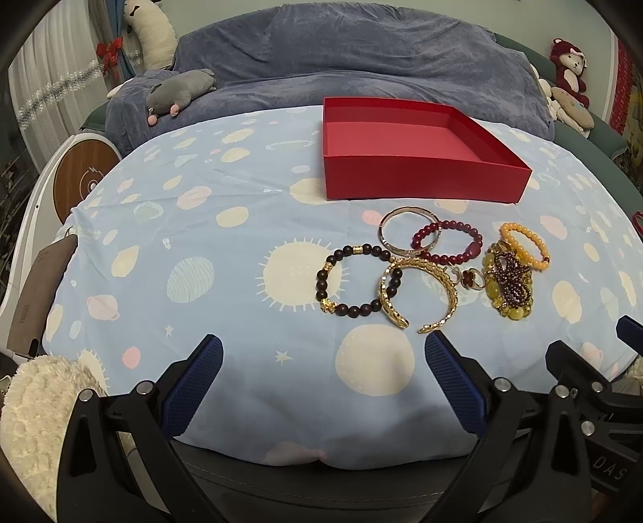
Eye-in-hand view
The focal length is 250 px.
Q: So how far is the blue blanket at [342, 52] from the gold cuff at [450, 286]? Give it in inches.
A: The distance is about 52.4 inches.
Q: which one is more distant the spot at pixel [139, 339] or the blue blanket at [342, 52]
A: It's the blue blanket at [342, 52].
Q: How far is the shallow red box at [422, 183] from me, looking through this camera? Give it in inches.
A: 8.7 inches or so.
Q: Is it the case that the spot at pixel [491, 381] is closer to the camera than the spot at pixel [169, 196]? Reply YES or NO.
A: YES
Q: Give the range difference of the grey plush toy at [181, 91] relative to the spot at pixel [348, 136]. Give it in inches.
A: by 17.9 inches
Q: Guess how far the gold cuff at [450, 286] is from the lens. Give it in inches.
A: 6.5 inches or so.
